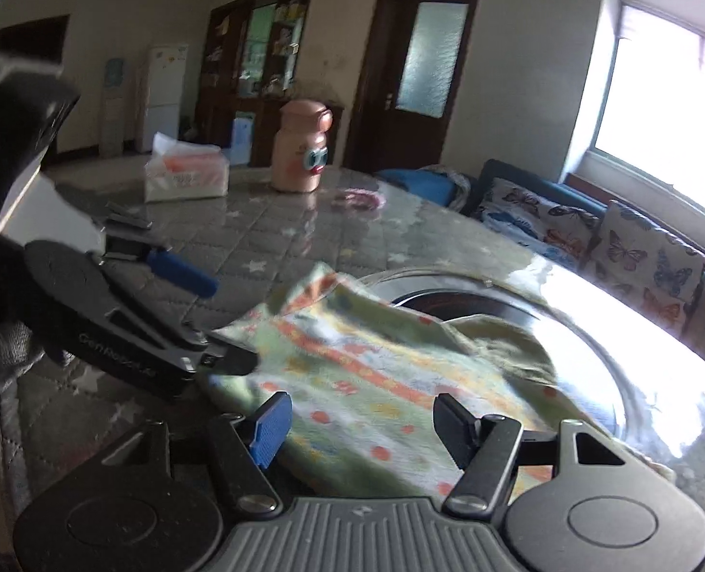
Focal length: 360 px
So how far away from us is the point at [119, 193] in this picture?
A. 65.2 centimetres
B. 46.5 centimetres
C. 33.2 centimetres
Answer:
B
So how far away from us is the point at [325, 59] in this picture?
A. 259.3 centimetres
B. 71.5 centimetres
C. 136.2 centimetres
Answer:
A
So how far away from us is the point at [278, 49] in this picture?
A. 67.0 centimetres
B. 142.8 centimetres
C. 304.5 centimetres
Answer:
C
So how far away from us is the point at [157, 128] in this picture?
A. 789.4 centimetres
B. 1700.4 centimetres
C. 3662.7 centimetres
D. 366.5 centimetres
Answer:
D
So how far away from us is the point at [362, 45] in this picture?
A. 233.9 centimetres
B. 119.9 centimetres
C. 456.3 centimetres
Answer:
A
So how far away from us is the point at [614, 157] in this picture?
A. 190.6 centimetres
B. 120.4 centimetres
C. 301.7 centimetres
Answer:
A
